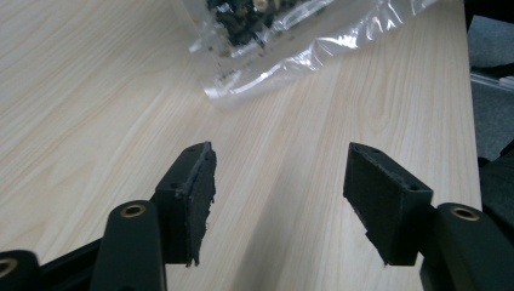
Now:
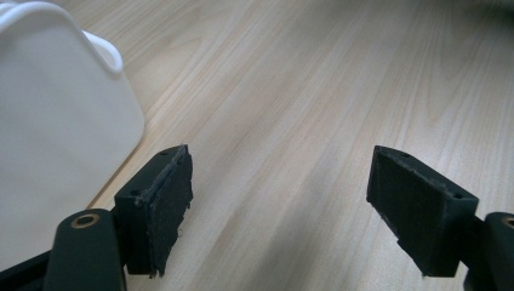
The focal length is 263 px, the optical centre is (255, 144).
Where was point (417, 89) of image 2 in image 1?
[325, 267]
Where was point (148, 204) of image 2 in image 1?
on the gripper
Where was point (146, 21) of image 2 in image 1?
out of view
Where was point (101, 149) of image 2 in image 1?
out of view
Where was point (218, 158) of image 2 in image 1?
out of view
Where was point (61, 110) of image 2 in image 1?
out of view
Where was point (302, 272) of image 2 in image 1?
out of view
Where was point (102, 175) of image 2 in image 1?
out of view
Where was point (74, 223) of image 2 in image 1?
on the gripper
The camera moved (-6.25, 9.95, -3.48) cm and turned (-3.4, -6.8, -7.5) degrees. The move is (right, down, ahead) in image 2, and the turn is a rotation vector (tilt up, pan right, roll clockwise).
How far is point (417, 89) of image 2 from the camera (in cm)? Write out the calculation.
In image 1: (325, 267)
Lens distortion: small
With the camera's turn undone = (325, 267) rotated by (3.4, 6.8, 7.5) degrees = (341, 263)
Parallax in y = 263 - 89 = 174 px
Pixels from centre = 263 - 144 = 119 px
Depth = (focal length · move down - pixels from centre · move ahead) / parallax = (263 · 9.95 - 119 · (-3.48)) / 174 = (2616.85 - (-414.12)) / 174 = 3030.97 / 174 = 17.4 cm
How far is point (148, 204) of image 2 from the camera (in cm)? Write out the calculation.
In image 1: it moves with the camera, so can't triangulate
Estimated depth ≈ 6.4 cm
